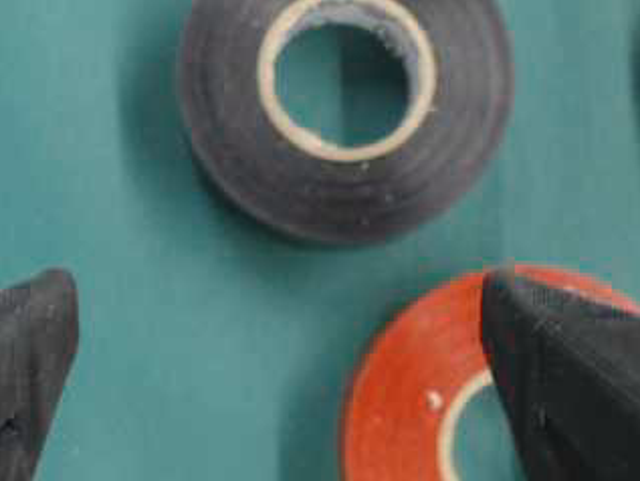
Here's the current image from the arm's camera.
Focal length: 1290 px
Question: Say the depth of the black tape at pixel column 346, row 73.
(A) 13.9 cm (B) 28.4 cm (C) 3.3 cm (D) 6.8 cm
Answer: B

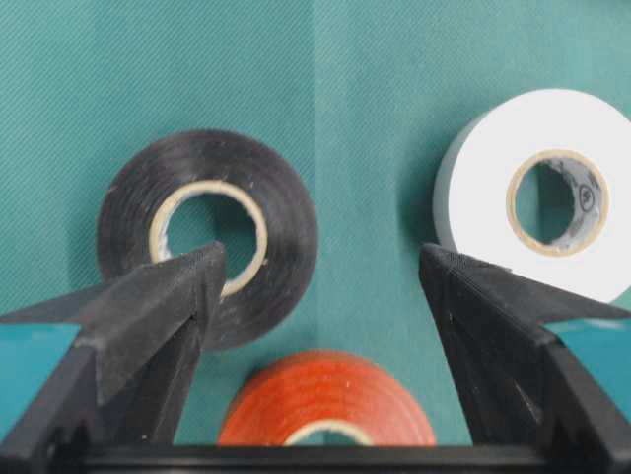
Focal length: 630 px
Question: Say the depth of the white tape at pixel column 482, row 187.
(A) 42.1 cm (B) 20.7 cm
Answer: B

